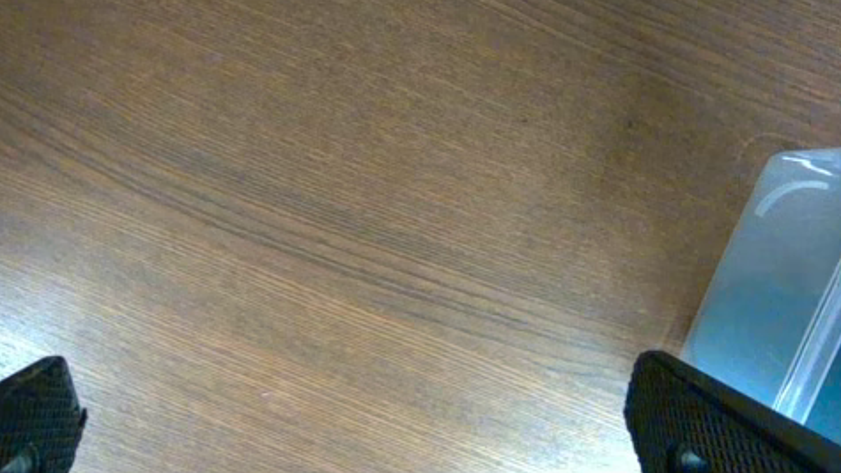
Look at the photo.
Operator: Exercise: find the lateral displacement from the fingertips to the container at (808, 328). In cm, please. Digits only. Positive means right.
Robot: 16.5
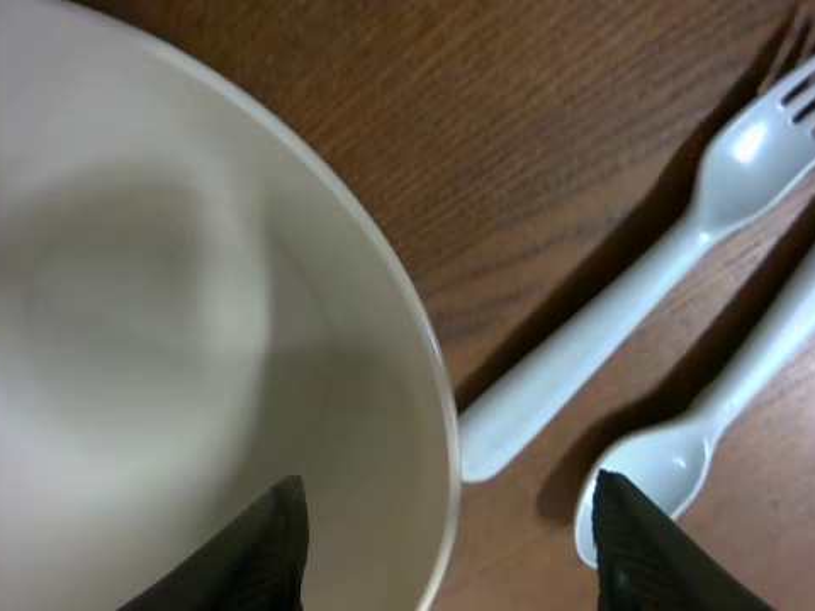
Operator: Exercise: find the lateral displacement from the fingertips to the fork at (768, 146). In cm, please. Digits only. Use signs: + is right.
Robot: 8.5
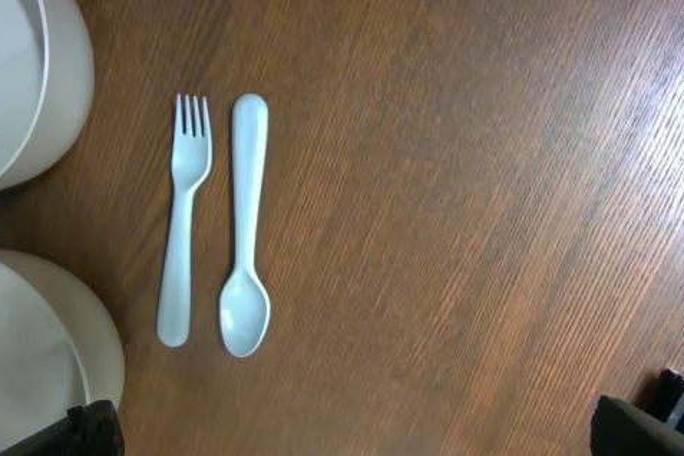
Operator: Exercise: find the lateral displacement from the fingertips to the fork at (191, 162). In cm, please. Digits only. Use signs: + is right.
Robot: -9.6
